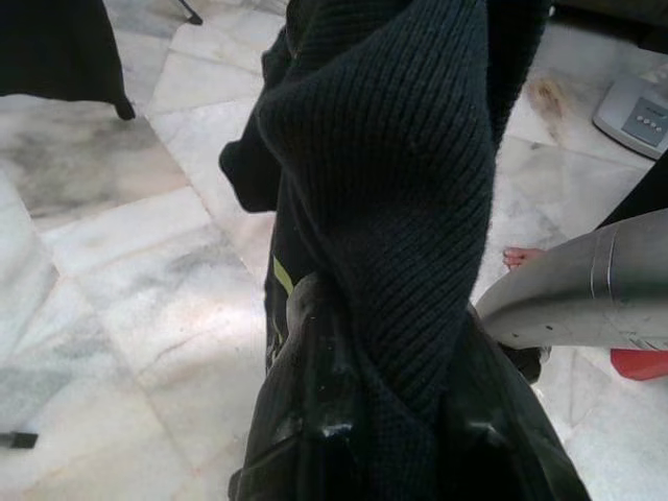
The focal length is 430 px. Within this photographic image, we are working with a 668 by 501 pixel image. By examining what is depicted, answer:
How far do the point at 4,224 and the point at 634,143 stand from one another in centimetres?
146.9

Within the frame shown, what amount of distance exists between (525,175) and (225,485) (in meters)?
0.911

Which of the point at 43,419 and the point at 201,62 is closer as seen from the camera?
the point at 43,419

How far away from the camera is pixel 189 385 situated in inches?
29.39

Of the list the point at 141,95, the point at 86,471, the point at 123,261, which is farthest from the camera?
the point at 141,95

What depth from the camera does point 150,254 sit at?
2.770 feet

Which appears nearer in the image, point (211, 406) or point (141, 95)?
point (211, 406)

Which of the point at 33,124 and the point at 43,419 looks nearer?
the point at 43,419

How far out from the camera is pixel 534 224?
953 mm

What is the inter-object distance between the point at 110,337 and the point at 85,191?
0.336 m

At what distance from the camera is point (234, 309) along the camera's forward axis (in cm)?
81.9

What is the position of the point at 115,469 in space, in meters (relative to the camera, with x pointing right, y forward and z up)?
(-0.357, 0.676, -0.347)

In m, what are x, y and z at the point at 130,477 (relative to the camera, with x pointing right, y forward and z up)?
(-0.331, 0.674, -0.360)

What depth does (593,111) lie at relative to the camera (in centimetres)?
116.4

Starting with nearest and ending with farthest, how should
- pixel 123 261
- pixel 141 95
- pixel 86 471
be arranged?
pixel 86 471
pixel 123 261
pixel 141 95

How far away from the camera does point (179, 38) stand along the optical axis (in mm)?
1130

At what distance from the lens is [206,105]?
3.385 feet

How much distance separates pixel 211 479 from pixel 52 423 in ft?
0.912

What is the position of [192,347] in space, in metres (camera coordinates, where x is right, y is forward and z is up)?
(-0.267, 0.776, -0.174)

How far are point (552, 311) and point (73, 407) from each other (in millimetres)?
748

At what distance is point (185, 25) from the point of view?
115.4 cm

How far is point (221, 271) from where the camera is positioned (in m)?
0.848
